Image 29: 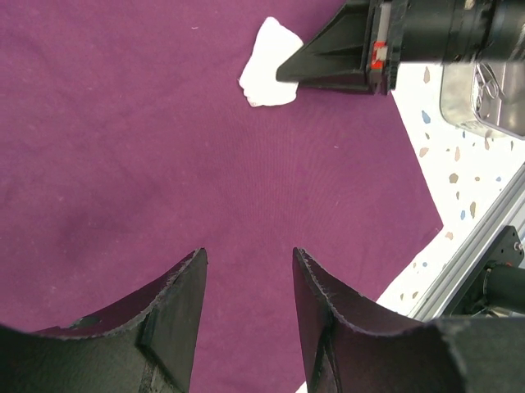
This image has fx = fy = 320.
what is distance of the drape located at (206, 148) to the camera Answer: Roughly 10.6 inches
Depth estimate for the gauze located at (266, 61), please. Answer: Roughly 11.4 inches
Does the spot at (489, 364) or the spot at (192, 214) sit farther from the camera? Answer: The spot at (192, 214)
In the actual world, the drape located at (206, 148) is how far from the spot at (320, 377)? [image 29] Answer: Roughly 8.6 inches
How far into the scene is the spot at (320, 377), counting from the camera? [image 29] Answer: Roughly 3.2 inches
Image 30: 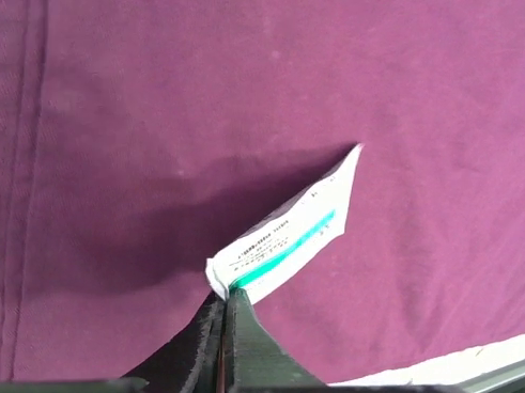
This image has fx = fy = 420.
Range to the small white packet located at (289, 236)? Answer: Roughly 6.6 inches
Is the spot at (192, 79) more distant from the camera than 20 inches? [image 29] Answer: Nope
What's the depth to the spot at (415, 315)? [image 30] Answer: Roughly 11.3 inches
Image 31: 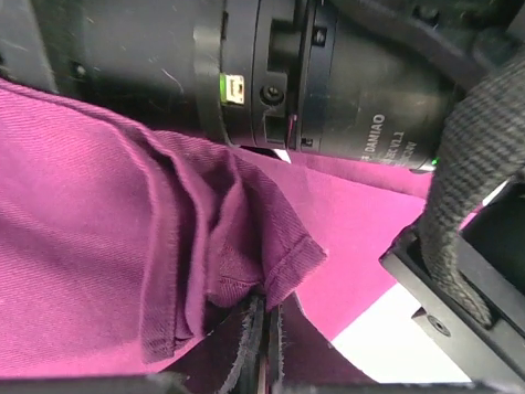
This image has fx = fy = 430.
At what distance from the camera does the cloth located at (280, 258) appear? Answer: Roughly 5.3 inches
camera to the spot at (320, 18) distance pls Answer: Roughly 3.8 inches
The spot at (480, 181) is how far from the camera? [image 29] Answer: Roughly 18.5 inches
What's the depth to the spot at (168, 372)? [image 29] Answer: Roughly 3.3 inches
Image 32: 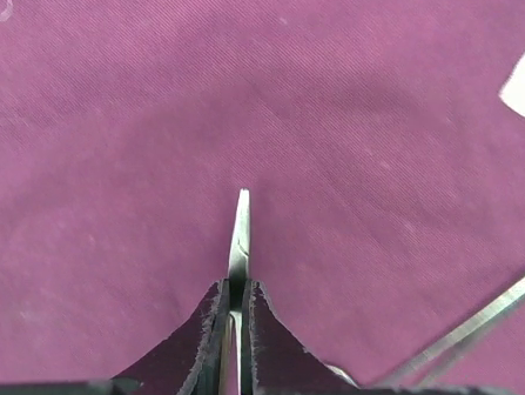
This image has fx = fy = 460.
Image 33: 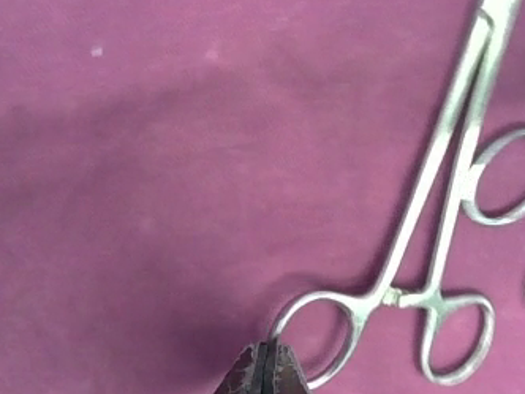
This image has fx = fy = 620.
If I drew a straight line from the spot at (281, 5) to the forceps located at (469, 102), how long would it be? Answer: Roughly 2.0 inches
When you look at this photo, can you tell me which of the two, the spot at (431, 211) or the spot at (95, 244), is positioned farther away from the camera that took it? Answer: The spot at (431, 211)
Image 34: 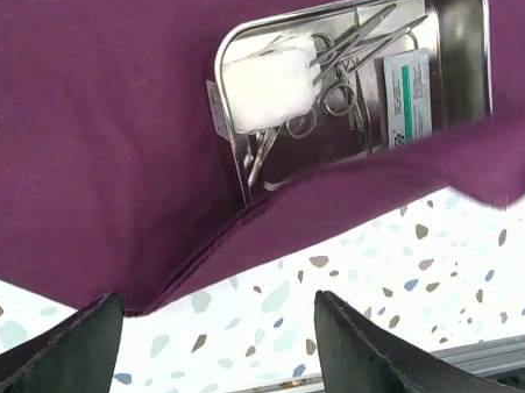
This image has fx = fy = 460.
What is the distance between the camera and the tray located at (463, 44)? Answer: Roughly 16.2 inches
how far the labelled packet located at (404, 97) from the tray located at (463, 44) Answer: Roughly 2.9 inches
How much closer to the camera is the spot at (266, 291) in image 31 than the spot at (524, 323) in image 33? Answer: 2.0 inches
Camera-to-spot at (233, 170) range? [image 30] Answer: Roughly 6.0 inches
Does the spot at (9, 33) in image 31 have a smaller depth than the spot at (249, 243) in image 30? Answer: Yep
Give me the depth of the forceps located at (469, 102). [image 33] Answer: Roughly 5.7 inches
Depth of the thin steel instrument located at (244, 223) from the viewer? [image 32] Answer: Roughly 6.1 inches
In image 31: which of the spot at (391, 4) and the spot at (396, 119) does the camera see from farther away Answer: The spot at (396, 119)
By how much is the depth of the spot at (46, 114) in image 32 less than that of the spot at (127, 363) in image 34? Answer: 7.7 inches
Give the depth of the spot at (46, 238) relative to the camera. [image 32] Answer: Roughly 6.2 inches
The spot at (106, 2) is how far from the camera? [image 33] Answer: Roughly 4.6 inches
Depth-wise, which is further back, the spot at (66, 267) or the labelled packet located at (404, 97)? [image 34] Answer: The labelled packet located at (404, 97)
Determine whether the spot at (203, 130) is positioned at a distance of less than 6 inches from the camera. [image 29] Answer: Nope
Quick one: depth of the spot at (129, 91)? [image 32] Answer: Roughly 5.7 inches
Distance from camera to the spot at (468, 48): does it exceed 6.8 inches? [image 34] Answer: Yep
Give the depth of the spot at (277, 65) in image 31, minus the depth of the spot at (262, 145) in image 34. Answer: -9.8 inches
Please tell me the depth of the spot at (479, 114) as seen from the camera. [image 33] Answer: Roughly 5.8 inches
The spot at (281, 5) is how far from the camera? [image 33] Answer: Roughly 4.9 inches
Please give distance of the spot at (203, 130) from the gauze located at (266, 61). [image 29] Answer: Roughly 3.5 inches
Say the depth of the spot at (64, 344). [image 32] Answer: Roughly 6.7 inches
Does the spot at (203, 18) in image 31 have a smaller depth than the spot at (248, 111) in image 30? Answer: Yep
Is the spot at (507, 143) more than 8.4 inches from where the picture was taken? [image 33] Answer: Nope
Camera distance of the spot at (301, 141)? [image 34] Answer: Roughly 14.5 inches
